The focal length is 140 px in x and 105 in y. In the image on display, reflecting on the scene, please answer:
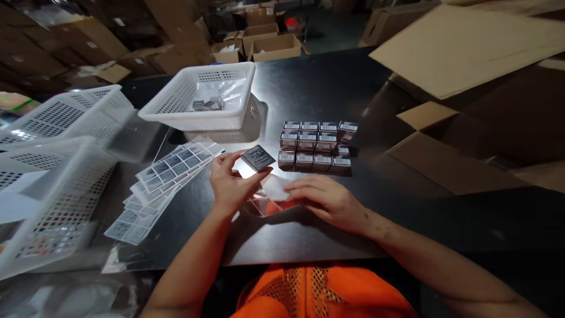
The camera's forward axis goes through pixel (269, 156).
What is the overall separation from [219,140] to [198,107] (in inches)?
8.40

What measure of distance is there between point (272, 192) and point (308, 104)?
0.661 metres

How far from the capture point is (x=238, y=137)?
0.477 m

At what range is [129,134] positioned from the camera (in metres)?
0.708

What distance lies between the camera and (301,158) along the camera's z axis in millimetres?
335

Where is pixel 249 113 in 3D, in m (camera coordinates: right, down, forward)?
(-0.076, -0.221, 0.541)

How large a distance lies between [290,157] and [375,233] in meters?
0.225

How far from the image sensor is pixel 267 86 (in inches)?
29.44

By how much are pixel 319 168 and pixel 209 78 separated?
68.2 cm

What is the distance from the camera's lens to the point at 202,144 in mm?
464

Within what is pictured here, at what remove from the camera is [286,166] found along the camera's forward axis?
0.366 meters

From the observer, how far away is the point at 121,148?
2.008 feet

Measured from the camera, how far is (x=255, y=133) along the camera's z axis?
18.95 inches

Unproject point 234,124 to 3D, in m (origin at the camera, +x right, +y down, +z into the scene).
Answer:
(-0.113, -0.138, 0.454)

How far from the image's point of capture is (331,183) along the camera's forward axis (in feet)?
0.668

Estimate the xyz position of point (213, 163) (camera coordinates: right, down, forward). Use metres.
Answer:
(-0.100, 0.017, 0.252)
